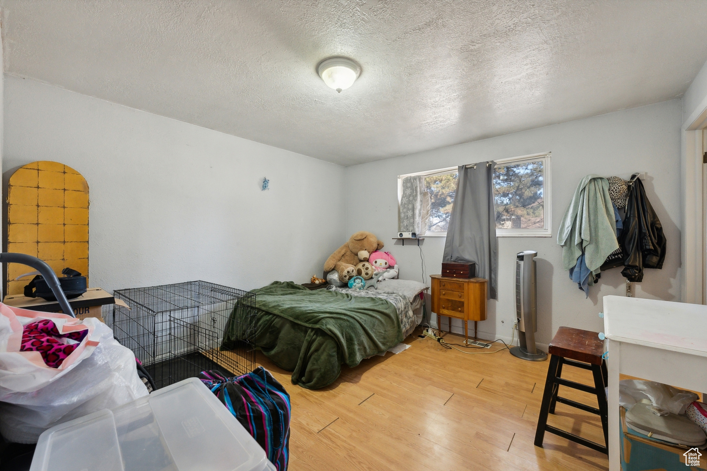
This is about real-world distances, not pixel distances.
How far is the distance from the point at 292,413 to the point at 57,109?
2.88 metres

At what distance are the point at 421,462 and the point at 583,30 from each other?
99.2 inches

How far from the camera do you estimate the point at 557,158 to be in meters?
2.97

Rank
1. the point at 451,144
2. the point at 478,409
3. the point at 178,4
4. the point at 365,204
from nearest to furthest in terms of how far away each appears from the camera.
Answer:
the point at 178,4
the point at 478,409
the point at 451,144
the point at 365,204

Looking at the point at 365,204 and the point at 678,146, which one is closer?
the point at 678,146

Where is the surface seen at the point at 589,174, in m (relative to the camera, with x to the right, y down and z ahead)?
(2.25, -0.58, 2.80)

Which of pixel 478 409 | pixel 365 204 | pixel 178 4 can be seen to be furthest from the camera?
pixel 365 204

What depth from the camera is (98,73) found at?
80.7 inches

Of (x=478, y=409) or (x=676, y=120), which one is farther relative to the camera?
(x=676, y=120)

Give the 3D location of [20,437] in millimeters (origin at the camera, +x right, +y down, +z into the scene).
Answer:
(-616, 374, 543)

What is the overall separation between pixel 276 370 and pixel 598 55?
130 inches

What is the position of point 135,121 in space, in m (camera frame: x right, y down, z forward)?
(-1.94, -1.02, 2.62)

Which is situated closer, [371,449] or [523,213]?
[371,449]

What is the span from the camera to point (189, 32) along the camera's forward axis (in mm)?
1664

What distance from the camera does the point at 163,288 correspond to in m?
2.77

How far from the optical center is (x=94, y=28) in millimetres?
1617

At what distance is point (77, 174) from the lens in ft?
7.52

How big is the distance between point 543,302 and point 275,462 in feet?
10.1

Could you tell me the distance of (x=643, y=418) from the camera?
1374 mm

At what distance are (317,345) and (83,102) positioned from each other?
8.88ft

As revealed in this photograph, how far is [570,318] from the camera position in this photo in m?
2.90

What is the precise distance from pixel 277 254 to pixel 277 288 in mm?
485

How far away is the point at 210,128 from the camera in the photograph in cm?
309
